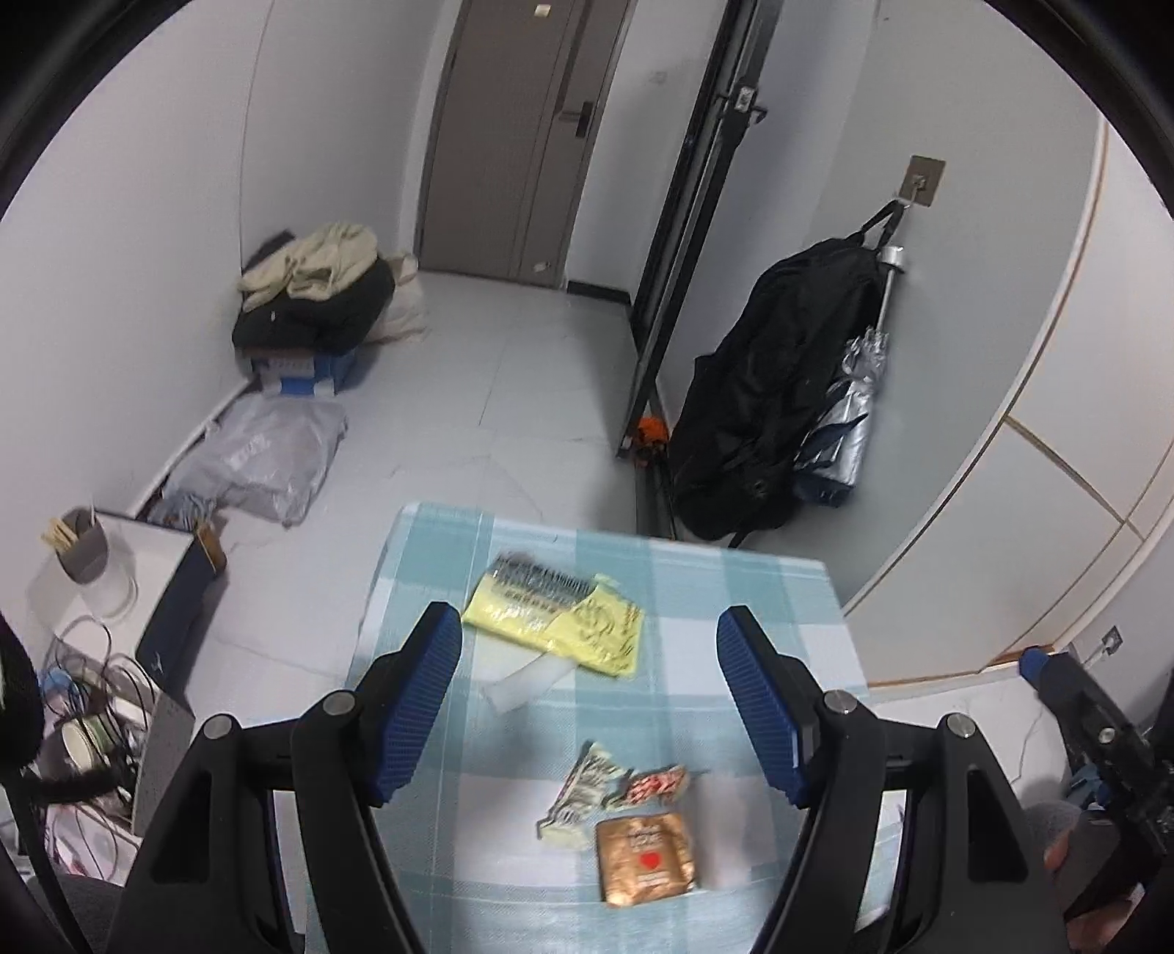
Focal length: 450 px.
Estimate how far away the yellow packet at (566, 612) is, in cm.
32.5
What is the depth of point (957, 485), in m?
0.347
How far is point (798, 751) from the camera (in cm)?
6.4
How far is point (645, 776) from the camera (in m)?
0.258
